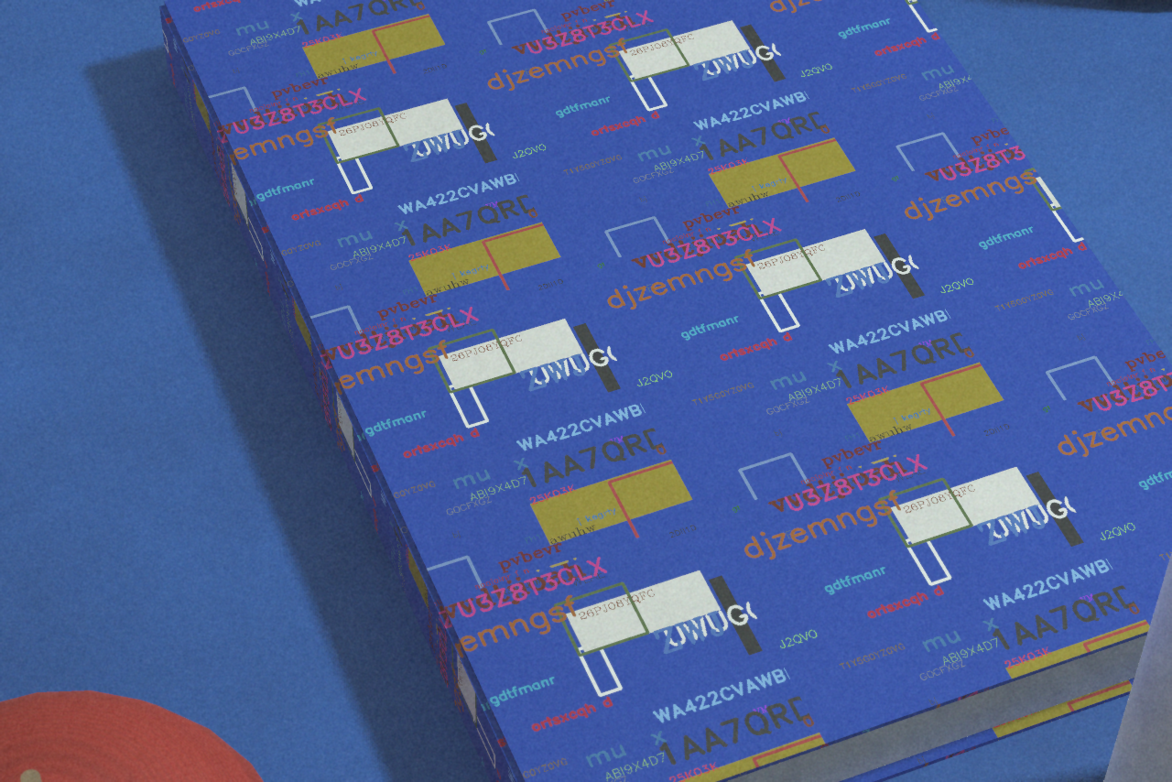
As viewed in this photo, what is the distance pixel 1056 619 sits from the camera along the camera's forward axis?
0.45 meters

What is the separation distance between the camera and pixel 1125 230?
525 millimetres

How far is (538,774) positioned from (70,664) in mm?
83

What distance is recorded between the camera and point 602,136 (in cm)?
51.3

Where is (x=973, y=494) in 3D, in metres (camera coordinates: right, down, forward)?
(0.062, 0.017, 0.463)

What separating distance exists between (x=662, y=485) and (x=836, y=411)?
3.3 cm

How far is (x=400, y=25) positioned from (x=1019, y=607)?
0.538 feet

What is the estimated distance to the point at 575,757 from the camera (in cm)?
43.1

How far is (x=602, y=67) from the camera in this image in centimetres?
52.4

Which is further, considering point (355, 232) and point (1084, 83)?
point (1084, 83)

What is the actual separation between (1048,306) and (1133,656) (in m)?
0.07

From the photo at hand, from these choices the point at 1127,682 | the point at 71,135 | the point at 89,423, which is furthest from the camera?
the point at 71,135

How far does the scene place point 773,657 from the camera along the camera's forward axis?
1.452ft

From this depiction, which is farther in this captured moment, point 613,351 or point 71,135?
point 71,135

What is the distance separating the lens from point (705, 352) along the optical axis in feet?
1.58

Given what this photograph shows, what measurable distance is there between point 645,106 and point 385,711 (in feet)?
0.41

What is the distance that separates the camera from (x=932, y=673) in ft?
1.45

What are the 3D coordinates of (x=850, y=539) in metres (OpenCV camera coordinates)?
(0.042, 0.024, 0.457)

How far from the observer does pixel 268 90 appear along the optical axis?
51.9 cm

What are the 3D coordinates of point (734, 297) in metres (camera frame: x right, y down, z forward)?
(0.025, -0.016, 0.489)

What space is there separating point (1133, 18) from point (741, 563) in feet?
0.55

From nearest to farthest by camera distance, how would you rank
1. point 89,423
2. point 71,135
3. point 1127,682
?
point 1127,682
point 89,423
point 71,135
